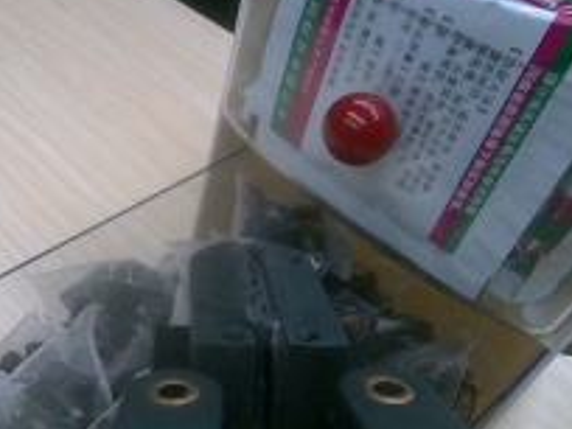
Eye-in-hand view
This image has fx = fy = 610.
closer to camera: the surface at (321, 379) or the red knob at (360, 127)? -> surface at (321, 379)
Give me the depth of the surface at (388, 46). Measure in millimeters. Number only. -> 149
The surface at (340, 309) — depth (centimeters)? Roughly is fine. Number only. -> 21
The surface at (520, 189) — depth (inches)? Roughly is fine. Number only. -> 6
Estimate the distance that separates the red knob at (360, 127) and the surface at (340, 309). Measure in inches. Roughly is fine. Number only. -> 3
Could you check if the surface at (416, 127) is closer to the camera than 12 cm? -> No.
